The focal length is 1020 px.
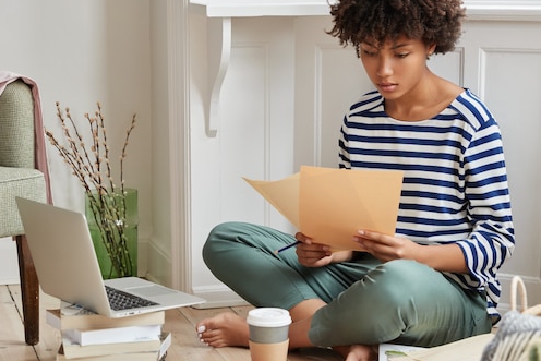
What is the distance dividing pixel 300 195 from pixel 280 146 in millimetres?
734

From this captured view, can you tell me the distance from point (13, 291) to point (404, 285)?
129cm

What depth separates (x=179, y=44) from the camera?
2.69 metres

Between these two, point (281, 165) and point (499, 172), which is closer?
point (499, 172)

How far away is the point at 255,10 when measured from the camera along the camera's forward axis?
8.22 ft

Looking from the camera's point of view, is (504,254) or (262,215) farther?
(262,215)

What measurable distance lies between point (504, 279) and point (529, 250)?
10cm

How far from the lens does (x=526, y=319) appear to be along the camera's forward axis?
1260 mm

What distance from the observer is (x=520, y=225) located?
2542 mm

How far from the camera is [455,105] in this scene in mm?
2176

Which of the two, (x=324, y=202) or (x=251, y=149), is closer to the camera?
(x=324, y=202)

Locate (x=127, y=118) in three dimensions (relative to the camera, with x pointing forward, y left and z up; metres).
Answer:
(3.04, 0.43, 0.19)

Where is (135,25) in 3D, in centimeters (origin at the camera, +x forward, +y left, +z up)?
(302, 40, 46)

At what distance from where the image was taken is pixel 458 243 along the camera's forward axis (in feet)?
6.91

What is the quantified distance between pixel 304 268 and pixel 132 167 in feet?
3.08

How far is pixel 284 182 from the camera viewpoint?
2.01 m

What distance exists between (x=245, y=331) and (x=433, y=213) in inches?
19.1

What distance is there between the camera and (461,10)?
7.15 ft

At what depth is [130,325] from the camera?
203 centimetres

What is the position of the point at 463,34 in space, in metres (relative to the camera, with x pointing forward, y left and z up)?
(2.51, -0.47, 0.36)

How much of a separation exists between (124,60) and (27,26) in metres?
0.29
